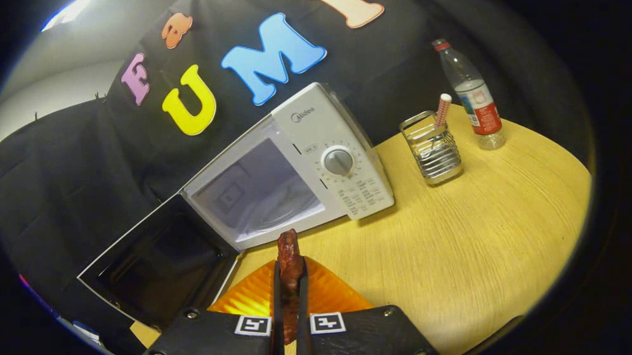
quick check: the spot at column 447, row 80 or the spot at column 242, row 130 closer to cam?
spot at column 447, row 80

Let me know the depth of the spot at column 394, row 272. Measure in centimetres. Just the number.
20.3

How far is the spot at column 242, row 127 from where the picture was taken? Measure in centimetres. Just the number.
72.3

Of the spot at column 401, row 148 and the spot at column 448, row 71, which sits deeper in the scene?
spot at column 401, row 148

